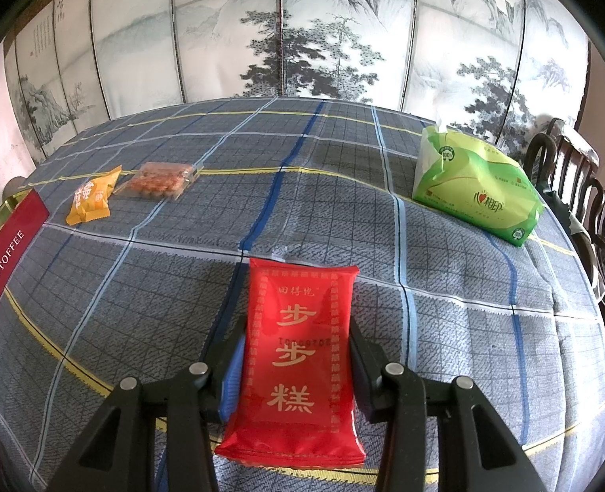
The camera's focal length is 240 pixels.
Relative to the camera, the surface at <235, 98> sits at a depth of 47.1 cm.
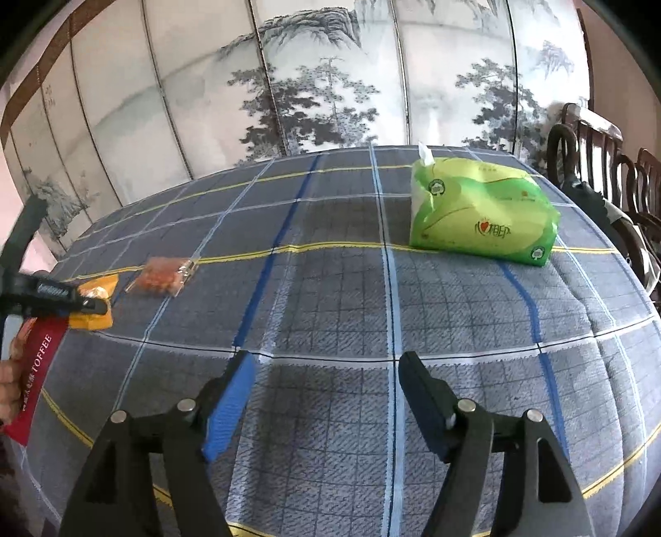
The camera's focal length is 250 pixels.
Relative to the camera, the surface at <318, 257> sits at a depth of 21.3 cm.
